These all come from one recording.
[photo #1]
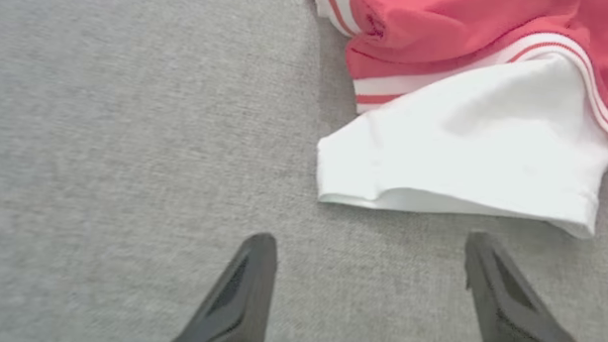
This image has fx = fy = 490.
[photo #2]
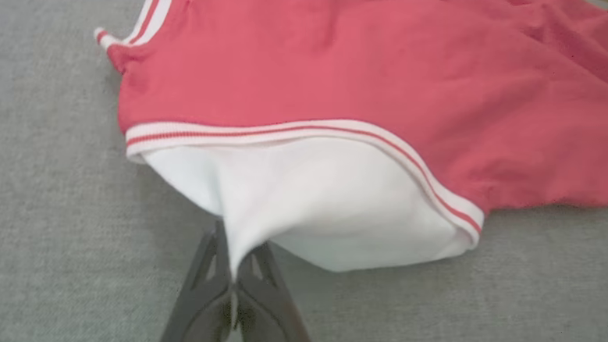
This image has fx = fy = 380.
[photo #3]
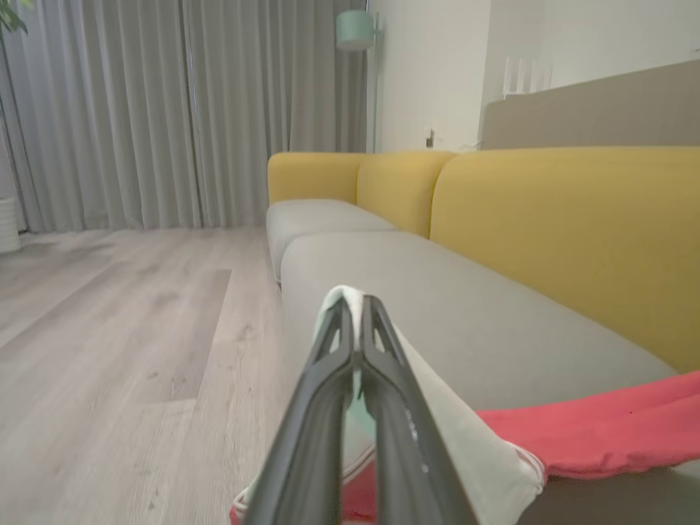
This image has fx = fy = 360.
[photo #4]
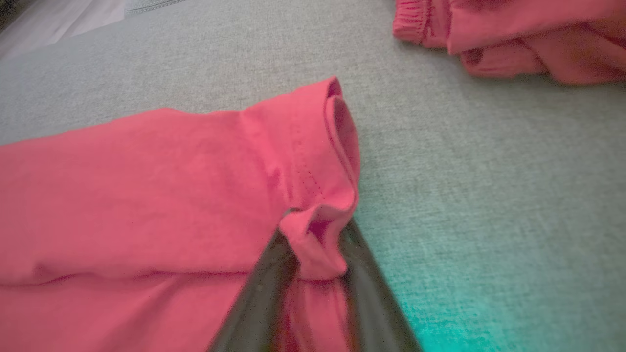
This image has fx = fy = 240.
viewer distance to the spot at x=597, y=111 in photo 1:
19 cm.
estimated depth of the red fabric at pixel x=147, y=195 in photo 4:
11 cm.
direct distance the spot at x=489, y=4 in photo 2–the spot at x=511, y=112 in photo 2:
10 cm.
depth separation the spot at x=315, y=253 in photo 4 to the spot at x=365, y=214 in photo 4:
2 cm.
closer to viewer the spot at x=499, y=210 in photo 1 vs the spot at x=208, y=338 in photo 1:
The spot at x=208, y=338 in photo 1.
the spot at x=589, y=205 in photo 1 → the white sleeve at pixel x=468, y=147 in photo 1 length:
5 cm.
